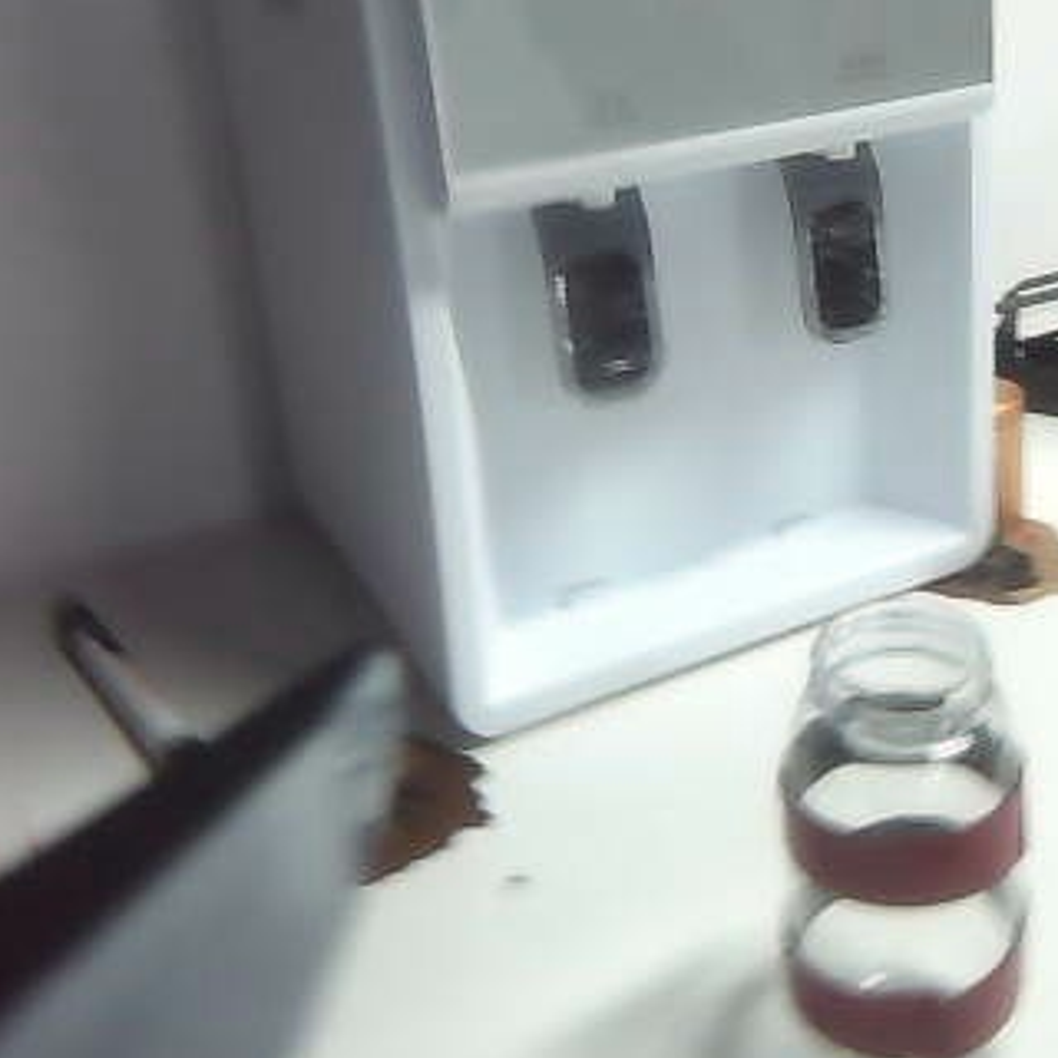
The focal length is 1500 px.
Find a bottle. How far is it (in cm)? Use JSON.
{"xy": [900, 772], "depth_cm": 37.1}
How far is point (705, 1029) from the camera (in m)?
0.448
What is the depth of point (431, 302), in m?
0.504
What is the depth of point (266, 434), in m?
0.781
